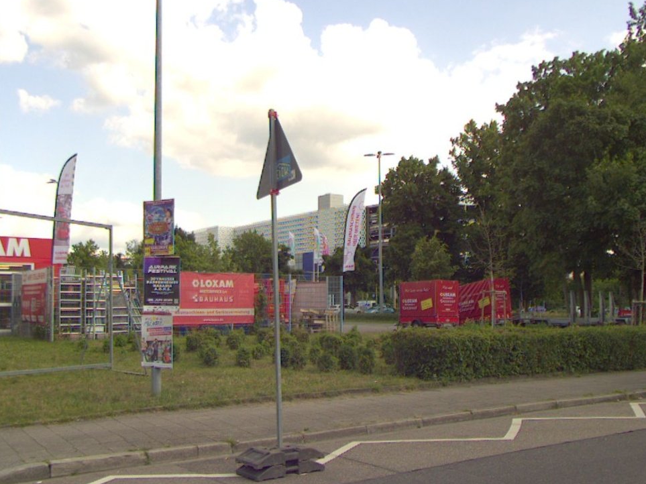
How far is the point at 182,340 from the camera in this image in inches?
712

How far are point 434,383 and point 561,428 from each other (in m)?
4.11

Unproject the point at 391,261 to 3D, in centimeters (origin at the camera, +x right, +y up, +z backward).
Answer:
(719, -208, -7183)

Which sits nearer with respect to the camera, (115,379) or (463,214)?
(115,379)

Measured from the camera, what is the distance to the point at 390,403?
9743 millimetres

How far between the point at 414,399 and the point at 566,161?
25297mm

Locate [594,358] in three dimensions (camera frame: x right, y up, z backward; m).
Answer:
(6.17, -2.58, -15.61)

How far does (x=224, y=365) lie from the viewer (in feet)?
43.4

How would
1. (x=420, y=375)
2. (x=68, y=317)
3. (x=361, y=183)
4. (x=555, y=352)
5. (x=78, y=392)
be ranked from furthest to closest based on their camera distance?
1. (x=361, y=183)
2. (x=68, y=317)
3. (x=555, y=352)
4. (x=420, y=375)
5. (x=78, y=392)

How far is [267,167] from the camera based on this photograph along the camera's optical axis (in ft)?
21.7

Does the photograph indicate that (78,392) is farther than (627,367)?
No

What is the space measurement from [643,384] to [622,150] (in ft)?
60.2

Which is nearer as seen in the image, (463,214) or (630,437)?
(630,437)

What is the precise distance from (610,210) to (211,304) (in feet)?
58.2

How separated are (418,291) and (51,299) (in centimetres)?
1707

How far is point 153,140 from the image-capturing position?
10.4 meters

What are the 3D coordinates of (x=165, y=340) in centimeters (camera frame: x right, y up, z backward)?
(-246, -147, -998)

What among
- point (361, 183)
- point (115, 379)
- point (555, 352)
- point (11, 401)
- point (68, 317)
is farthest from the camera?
point (361, 183)

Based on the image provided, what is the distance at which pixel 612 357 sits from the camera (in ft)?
52.4

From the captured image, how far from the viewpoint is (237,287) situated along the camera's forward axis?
2358cm

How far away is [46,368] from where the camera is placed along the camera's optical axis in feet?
41.2

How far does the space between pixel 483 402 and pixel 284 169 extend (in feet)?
17.7

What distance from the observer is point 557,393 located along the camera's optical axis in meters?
11.0
